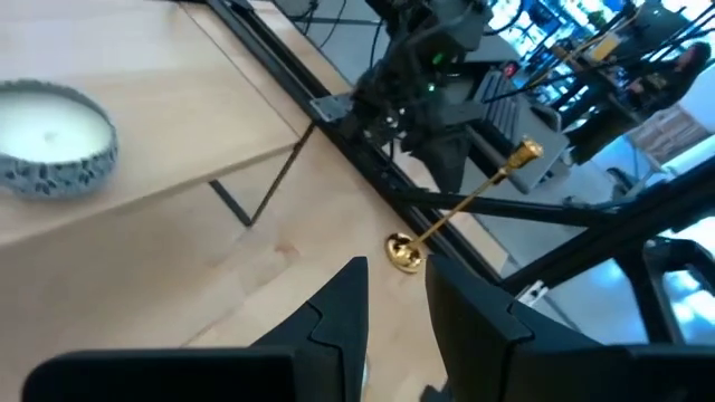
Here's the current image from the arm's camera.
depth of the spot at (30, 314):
27.5 cm
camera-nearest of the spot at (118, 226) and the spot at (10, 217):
the spot at (10, 217)
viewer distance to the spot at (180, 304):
33.9 cm
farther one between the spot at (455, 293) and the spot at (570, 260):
the spot at (570, 260)
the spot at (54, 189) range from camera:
18.1 cm
